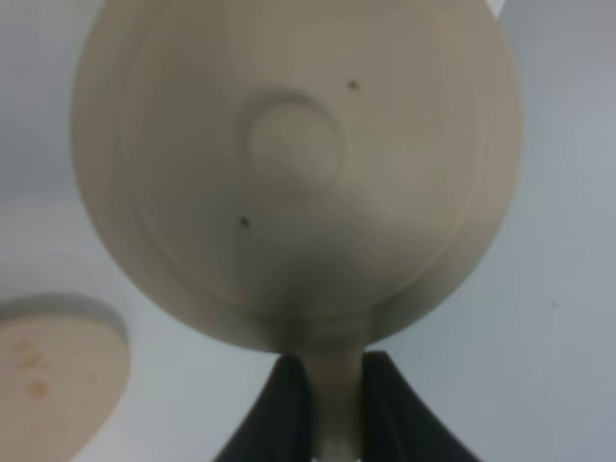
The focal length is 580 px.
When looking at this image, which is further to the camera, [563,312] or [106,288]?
[563,312]

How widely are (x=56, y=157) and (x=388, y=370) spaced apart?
0.457 ft

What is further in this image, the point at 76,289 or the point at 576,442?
the point at 576,442

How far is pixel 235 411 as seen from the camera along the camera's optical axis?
37.6 centimetres

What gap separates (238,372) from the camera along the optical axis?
0.35 m

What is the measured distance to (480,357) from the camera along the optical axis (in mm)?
420

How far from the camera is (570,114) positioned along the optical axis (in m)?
0.35

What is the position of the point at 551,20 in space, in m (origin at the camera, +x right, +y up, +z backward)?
(0.140, 0.122, -0.334)

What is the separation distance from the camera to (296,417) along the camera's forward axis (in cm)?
9.2

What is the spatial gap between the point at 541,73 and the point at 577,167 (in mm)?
67

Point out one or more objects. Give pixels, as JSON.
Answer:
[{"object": "lid", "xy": [294, 144]}]

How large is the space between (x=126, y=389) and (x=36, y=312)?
85 mm

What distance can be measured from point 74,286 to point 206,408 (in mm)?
153

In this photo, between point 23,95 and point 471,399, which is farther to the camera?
point 471,399

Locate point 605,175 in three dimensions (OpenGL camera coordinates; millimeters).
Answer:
(189, 37, -369)

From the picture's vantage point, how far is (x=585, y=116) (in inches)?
13.97

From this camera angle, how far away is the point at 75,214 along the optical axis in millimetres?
210

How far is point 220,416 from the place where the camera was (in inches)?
14.42
